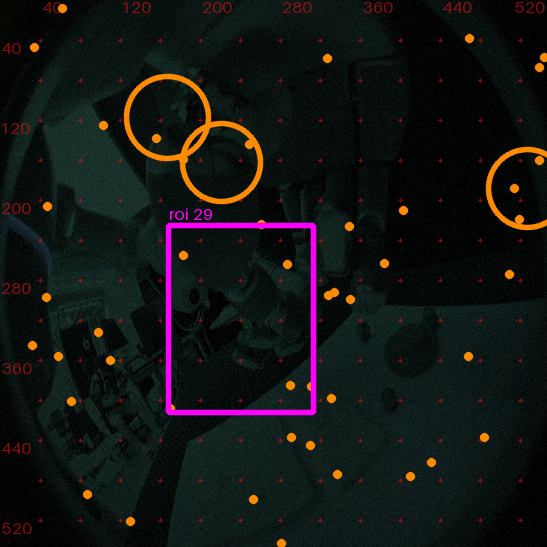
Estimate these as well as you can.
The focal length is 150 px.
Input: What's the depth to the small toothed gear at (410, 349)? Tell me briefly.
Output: Close to 11.4 centimeters.
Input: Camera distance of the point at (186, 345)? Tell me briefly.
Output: I'd say 101.1 centimeters.
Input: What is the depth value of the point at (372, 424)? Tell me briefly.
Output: Approximately 9.0 centimeters.
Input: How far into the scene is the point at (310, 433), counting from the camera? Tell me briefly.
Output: The point at (310, 433) sits about 11.7 centimeters away.
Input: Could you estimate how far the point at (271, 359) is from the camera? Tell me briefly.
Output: It's 31.4 centimeters away.
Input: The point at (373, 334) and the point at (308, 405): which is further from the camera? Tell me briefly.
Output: The point at (373, 334), I'd say.
